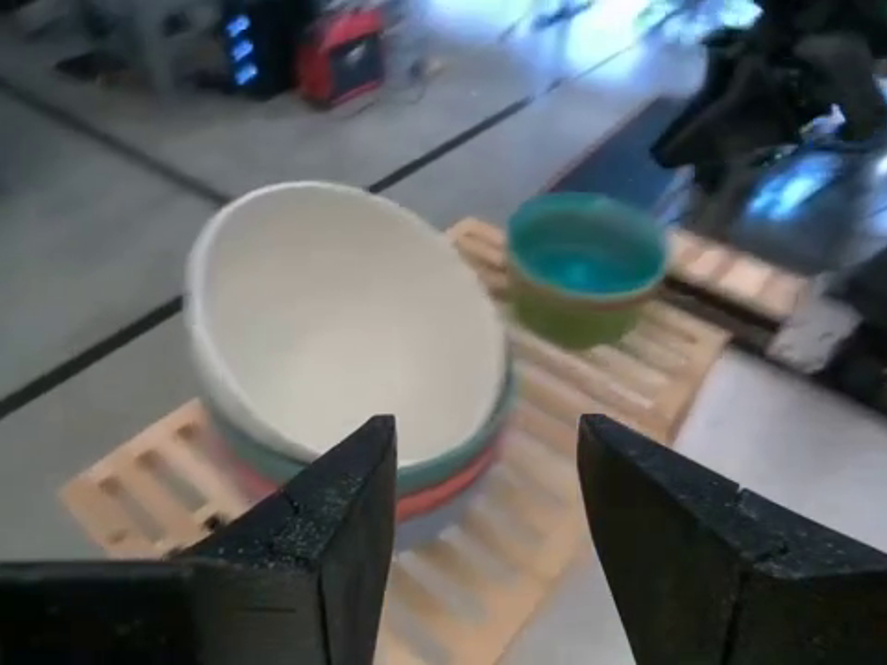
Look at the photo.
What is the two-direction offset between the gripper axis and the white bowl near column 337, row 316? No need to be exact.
6 centimeters to the left, then 4 centimeters down.
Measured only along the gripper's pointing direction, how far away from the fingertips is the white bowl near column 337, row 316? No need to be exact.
21 centimeters.
